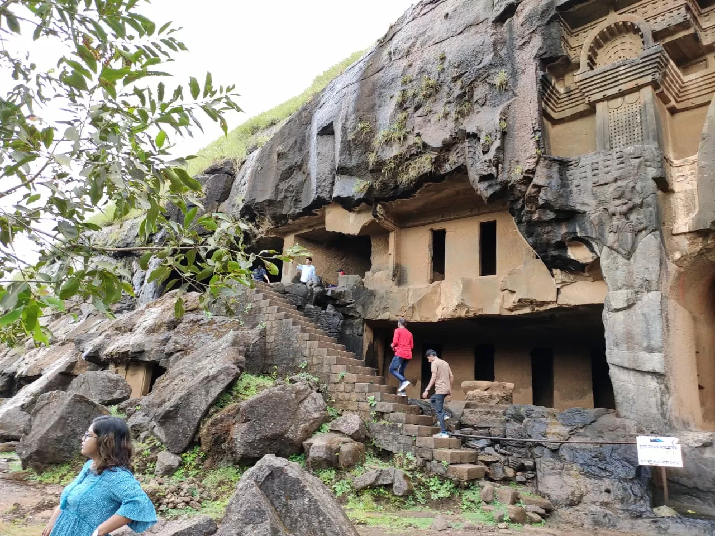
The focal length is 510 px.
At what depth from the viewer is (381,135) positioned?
11.8 m

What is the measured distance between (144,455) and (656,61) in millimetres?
10536

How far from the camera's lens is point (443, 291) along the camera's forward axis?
454 inches

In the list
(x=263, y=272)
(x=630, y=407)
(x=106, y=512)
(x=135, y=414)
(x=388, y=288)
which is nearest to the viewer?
(x=106, y=512)

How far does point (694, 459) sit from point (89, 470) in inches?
284

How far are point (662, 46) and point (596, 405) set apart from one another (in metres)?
8.41

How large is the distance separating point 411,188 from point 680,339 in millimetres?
6008

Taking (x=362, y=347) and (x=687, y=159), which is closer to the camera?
(x=687, y=159)

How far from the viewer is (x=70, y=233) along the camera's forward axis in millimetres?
2451

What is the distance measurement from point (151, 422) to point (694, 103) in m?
10.8

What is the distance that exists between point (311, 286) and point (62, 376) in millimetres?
6732

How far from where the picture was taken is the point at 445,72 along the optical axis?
11.1 m

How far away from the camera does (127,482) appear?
2535mm

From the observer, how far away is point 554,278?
9.69 metres

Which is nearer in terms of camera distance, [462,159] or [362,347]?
[462,159]

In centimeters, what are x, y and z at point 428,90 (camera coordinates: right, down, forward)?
(156, -389, 1123)

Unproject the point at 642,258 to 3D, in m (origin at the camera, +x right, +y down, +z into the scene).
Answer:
(4.38, -0.14, 7.88)

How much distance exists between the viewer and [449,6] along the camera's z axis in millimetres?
11625

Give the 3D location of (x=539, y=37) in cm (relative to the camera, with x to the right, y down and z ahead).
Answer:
(348, -441, 976)

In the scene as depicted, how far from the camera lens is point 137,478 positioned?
25.1 feet

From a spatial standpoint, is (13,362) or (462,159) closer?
(462,159)

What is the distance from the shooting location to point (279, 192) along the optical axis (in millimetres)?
14547

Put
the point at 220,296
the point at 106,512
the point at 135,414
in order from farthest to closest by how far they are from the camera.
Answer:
1. the point at 135,414
2. the point at 220,296
3. the point at 106,512
